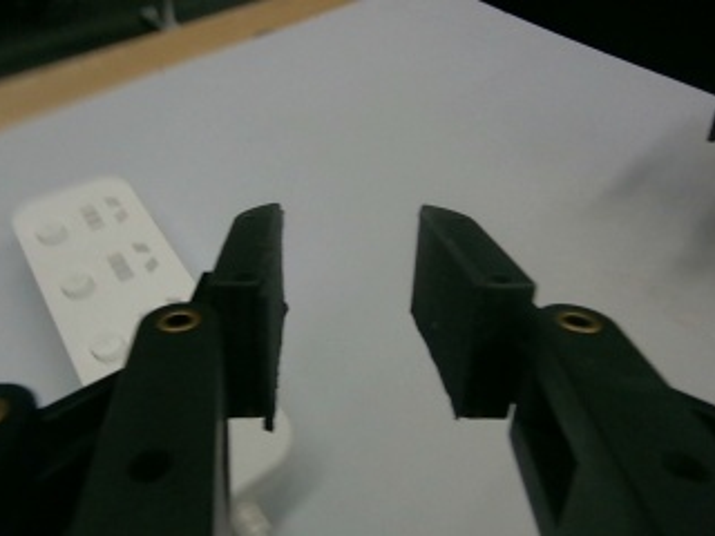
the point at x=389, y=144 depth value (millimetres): 402
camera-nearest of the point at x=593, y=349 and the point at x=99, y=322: point at x=593, y=349
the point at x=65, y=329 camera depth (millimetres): 218
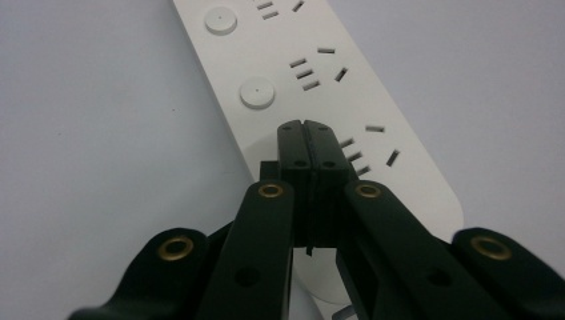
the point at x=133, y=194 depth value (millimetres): 142
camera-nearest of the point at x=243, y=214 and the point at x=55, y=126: point at x=243, y=214
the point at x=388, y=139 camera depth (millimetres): 117
